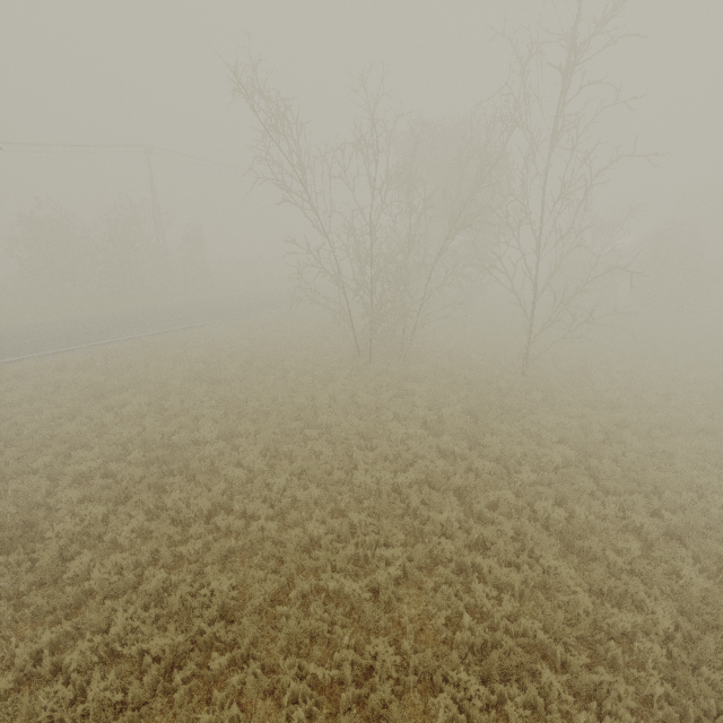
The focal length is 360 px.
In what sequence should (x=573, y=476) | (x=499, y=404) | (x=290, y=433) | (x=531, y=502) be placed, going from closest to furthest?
(x=531, y=502)
(x=573, y=476)
(x=290, y=433)
(x=499, y=404)

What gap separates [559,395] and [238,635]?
13424 millimetres

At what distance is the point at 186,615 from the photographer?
6.91 meters

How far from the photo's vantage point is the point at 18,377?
629 inches

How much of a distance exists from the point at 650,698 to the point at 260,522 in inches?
305

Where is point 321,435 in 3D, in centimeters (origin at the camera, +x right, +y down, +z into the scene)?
(-136, 251, 1225)

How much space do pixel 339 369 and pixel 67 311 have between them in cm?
2228

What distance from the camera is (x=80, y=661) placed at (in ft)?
19.4

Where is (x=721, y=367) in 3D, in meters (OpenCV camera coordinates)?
(18.72, 0.32, 18.81)

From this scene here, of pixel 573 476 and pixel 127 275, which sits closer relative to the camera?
pixel 573 476

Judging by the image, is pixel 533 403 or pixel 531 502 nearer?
pixel 531 502

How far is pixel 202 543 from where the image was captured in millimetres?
8289

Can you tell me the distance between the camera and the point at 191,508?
8.82m

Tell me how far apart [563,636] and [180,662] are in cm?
672

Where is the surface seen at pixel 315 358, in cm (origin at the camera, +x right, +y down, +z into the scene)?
(-229, -14, 1809)

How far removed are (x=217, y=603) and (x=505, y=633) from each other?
214 inches

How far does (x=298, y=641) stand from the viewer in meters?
6.33

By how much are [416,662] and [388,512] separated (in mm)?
3453

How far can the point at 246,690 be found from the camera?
18.8 ft

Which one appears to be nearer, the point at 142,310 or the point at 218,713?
the point at 218,713

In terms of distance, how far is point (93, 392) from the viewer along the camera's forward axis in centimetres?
1442

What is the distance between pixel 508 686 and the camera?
5723mm

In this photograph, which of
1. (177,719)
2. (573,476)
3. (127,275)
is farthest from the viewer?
(127,275)
